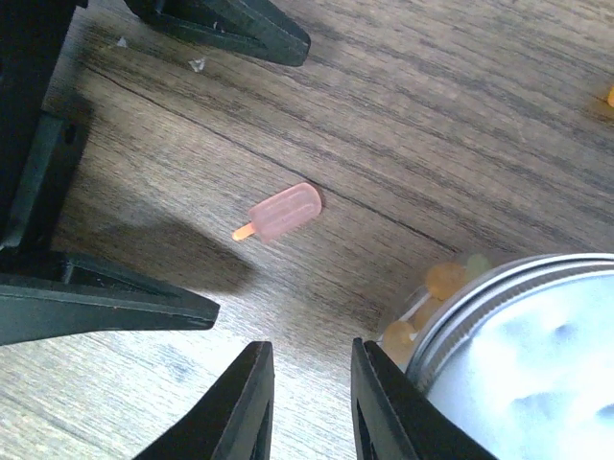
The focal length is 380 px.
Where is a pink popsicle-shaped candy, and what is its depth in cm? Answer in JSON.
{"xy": [289, 210], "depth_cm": 14.5}
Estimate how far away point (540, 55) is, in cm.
14.1
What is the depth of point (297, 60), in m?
0.130
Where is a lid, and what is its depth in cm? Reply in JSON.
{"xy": [514, 363], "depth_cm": 7.8}
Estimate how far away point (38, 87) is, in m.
0.125
